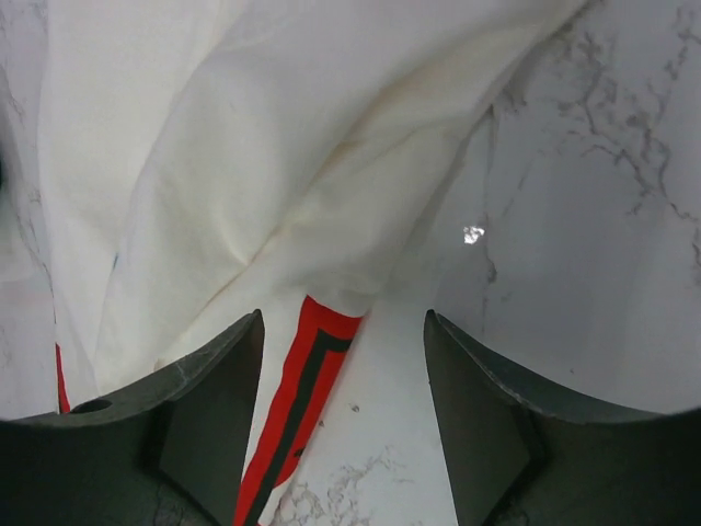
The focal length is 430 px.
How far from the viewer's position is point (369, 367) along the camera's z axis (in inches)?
6.74

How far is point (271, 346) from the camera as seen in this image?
0.19 meters

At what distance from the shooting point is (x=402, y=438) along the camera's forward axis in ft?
0.55

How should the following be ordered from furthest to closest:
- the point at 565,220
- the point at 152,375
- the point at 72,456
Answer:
the point at 565,220, the point at 152,375, the point at 72,456

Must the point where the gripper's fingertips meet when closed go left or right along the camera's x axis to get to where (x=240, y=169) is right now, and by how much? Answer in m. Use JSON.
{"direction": "left", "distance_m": 0.037}

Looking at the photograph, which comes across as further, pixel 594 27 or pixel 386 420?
pixel 386 420

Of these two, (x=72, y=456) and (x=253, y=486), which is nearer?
(x=72, y=456)

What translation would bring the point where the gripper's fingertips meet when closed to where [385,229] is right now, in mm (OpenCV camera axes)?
(15, -33, 1)

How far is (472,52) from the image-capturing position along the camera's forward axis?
4.81 inches

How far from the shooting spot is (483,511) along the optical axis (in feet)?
0.28

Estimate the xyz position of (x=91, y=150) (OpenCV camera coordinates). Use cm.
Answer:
(-12.6, -5.5, 20.7)

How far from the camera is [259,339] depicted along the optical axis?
0.14 metres

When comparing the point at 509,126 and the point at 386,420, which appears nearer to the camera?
the point at 509,126

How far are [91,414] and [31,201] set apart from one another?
1.086 feet

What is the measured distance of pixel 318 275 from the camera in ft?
0.54

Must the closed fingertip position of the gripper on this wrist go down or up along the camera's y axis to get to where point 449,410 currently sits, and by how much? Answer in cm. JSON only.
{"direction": "down", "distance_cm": 1.9}

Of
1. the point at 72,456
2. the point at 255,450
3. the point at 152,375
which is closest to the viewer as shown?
the point at 72,456

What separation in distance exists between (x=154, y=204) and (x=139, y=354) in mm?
73

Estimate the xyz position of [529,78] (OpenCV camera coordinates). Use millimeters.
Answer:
(52, -53, 122)

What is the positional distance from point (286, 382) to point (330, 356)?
0.081 feet

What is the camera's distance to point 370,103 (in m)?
0.13

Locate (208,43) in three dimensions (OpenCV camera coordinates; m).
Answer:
(-0.059, -0.093, 0.178)

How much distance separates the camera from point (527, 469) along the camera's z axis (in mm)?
64

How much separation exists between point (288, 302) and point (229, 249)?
33 mm

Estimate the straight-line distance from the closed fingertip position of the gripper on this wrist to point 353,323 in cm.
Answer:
1.6

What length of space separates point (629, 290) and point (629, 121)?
0.149ft

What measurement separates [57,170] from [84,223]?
0.03m
